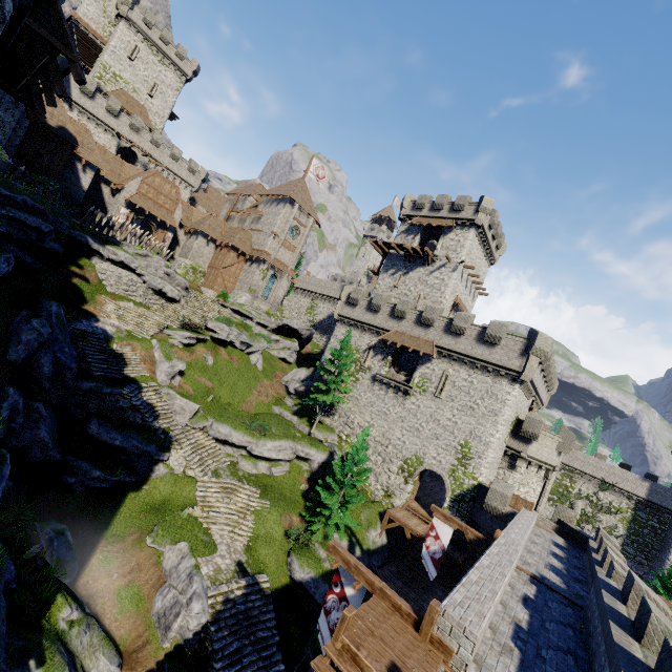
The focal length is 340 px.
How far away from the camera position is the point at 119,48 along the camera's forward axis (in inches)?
1876

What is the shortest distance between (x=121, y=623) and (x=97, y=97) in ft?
184

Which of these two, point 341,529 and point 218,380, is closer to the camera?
point 341,529

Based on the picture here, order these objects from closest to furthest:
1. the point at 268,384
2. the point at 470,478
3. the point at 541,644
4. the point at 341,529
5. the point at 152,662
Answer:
the point at 541,644 → the point at 152,662 → the point at 341,529 → the point at 470,478 → the point at 268,384

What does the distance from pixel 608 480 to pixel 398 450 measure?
38.9m

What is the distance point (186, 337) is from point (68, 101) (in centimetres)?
3693

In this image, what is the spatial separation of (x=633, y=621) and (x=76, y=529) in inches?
945

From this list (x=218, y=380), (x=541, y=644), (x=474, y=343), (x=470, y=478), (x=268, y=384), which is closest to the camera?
(x=541, y=644)

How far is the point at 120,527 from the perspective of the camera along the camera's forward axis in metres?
18.5

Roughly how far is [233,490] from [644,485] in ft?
181

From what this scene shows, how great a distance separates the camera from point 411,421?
3075 centimetres

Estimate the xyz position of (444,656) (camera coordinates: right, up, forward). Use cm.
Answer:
(259, -765, 802)

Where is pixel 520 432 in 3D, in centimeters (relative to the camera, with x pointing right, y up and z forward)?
(1596, -832, 2909)

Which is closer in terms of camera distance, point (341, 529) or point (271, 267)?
point (341, 529)

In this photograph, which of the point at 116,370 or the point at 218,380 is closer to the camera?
the point at 116,370

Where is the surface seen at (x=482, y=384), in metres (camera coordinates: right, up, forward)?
(12.34, -4.11, 28.30)

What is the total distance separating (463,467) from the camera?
89.6 feet

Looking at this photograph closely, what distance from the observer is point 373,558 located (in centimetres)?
2519

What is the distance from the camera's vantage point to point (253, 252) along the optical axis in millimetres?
45594

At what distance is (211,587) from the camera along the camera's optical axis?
16562 millimetres

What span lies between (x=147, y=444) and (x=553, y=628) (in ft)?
71.8

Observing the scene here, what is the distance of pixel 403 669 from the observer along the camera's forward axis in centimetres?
714

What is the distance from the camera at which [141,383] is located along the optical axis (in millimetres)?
24281
